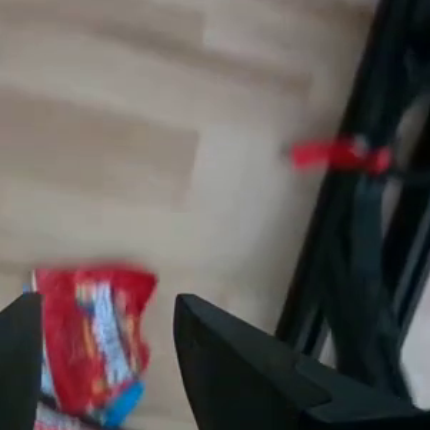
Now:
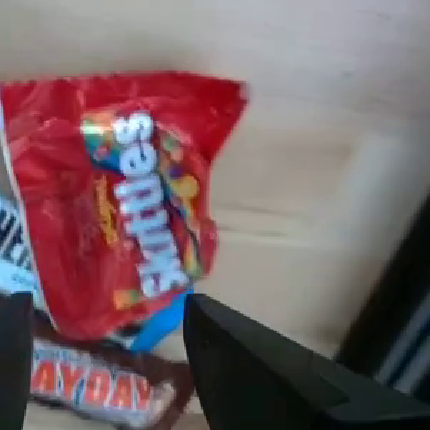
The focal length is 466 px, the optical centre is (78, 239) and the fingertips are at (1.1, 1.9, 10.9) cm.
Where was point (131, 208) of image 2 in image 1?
[95, 335]
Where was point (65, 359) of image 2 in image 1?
[63, 425]
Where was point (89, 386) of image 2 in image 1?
out of view
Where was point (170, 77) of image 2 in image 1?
[118, 271]
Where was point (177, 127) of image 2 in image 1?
[120, 295]
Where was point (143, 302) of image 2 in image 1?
[109, 388]
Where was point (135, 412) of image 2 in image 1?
out of view
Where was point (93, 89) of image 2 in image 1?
[81, 275]
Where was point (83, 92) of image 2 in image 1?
[77, 276]
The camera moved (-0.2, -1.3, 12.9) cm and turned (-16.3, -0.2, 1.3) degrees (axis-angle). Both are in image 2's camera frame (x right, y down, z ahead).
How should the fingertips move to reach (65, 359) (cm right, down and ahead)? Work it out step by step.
Same point in image 1: (63, 425)
Lens distortion: small
With the camera's turn undone = (63, 425) rotated by (16.3, 0.2, -1.3) degrees = (68, 284)
Shift in y = 284 - 359 = -75 px
Pixels from centre = 284 - 239 = 45 px
Depth = (focal length * move down - pixels from centre * move ahead) / shift = (466 * (-1.3) - 45 * 12.9) / (-75) = (-605.8 - 580.5) / (-75) = -1186.3 / (-75) = 15.8 cm
Right of the camera = (x - centre x) * depth / focal length = (65 - 78) * 15.8 / 466 = -0.4 cm
Down from the camera = (y - centre y) * depth / focal length = (359 - 239) * 15.8 / 466 = 4.1 cm
From the fingertips = (right, down, depth) - fingertips = (-0.4, 4.1, 15.8) - (1.1, 1.9, 10.9) = (-1.5, 2.2, 4.9) cm
Between the fingers? no
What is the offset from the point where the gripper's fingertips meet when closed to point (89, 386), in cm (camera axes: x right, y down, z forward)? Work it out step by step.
Same point in image 1: out of view, so can't triangulate
Depth ≈ 16.6 cm
Right of the camera = (x - centre x) * depth / focal length = (89 - 78) * 16.6 / 466 = 0.4 cm
Down from the camera = (y - centre y) * depth / focal length = (386 - 239) * 16.6 / 466 = 5.2 cm
From the fingertips = (right, down, depth) - fingertips = (0.4, 5.2, 16.6) - (1.1, 1.9, 10.9) = (-0.7, 3.3, 5.7) cm
Between the fingers? no
